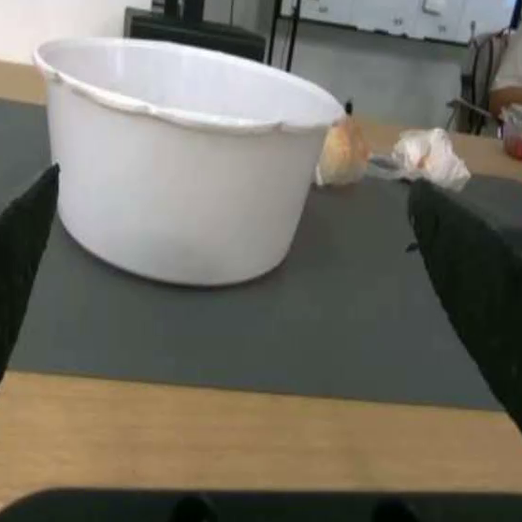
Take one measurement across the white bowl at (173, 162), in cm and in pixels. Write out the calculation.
Actual size: about 17.2 cm
Edges: (49, 135), (307, 193)
Size in the image = sqrt((307 - 49)^2 + (193 - 135)^2) = 264 px
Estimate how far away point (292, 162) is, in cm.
27.4
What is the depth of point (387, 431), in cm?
22.4
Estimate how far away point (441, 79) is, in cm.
323.1
